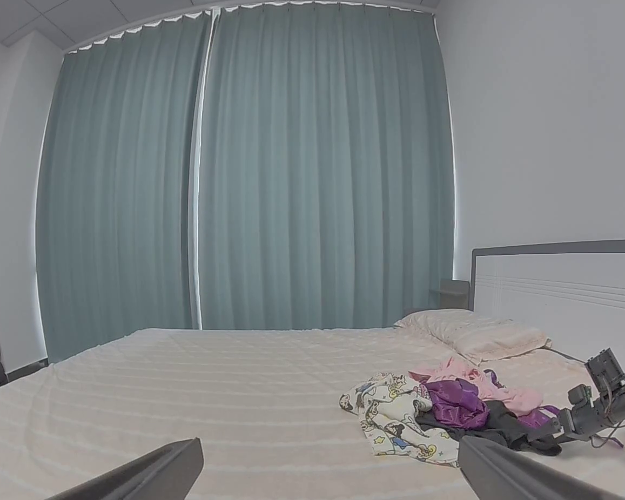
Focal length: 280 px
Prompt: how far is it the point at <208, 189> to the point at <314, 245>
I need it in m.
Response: 0.8 metres

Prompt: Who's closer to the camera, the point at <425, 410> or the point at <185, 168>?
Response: The point at <425, 410>

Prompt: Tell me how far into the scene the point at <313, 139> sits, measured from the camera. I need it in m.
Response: 1.9 metres

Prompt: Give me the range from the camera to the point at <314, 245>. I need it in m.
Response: 1.8 metres

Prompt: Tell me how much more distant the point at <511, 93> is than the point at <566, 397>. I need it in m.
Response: 0.7 metres

